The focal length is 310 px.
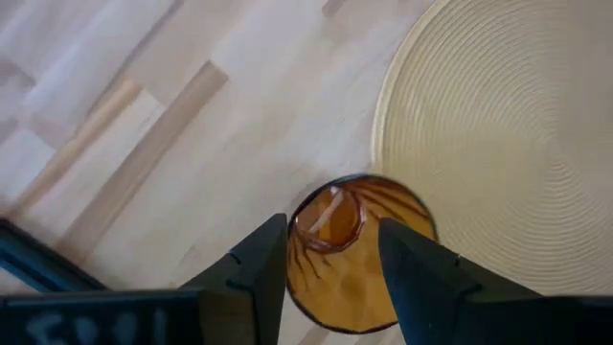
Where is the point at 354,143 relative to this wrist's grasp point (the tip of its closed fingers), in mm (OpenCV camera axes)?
(30, -48, 167)

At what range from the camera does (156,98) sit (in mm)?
253

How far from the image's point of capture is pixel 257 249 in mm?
79

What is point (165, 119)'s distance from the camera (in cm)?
25.5

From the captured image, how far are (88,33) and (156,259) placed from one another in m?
0.19

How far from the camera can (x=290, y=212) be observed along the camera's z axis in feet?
0.89

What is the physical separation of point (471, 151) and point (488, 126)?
29 millimetres

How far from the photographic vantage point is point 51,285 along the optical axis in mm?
235

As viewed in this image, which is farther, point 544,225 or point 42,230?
point 544,225

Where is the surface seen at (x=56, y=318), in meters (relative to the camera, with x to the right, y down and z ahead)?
(-0.029, 0.017, 0.036)

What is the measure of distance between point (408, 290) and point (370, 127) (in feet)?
0.69

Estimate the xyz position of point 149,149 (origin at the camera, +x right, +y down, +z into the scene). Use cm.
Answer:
(-13.2, -2.1, 25.5)

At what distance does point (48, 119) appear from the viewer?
0.800ft

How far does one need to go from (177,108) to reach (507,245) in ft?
1.08

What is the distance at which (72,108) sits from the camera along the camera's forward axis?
0.25 m

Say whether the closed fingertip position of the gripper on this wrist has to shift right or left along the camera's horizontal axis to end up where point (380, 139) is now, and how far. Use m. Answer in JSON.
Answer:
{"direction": "right", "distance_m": 0.053}

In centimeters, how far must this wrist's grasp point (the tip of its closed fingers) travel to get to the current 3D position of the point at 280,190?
16.5

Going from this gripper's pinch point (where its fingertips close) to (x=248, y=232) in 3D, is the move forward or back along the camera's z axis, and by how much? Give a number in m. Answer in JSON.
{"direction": "forward", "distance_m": 0.160}

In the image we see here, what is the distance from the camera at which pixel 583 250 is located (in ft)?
1.02

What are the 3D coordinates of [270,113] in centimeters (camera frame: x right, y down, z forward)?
(-3.3, -5.3, 26.6)

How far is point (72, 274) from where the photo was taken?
0.803 feet

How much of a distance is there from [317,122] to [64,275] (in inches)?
9.35

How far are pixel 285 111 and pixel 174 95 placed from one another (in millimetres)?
92
